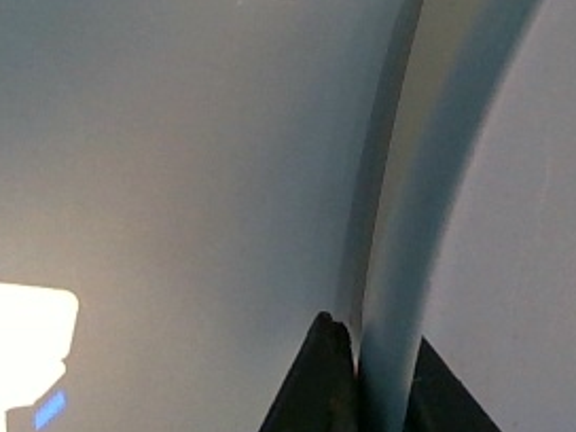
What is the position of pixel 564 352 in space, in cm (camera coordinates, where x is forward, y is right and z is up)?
(12.9, 4.2, -2.0)

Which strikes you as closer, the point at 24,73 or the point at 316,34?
the point at 24,73

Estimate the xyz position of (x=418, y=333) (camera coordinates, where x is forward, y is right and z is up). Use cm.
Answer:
(8.6, 1.3, -1.2)

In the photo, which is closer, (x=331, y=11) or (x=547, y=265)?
(x=547, y=265)

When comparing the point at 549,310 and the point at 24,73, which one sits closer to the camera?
the point at 549,310

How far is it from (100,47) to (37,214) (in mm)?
76

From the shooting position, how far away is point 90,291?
369 millimetres

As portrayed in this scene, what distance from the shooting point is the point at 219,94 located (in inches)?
15.52

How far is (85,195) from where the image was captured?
0.363 meters

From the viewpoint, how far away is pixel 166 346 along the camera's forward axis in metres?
0.391

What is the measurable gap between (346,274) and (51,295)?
0.156 metres

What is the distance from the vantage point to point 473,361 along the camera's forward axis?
0.388 ft

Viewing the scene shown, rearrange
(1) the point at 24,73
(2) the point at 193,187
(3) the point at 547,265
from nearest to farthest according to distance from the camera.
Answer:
(3) the point at 547,265
(1) the point at 24,73
(2) the point at 193,187

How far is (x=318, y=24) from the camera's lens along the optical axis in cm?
41.9

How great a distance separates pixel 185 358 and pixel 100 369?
0.136 ft

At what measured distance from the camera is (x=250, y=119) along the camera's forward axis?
1.328ft

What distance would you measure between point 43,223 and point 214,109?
95mm

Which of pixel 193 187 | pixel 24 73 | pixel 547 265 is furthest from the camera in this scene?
pixel 193 187

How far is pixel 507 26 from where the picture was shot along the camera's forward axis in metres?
0.081

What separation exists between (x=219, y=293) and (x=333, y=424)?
32.7cm

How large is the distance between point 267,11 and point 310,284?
138 millimetres

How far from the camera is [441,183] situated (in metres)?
0.084

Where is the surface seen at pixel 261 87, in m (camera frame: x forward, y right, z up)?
(0.406, -0.013, 0.062)
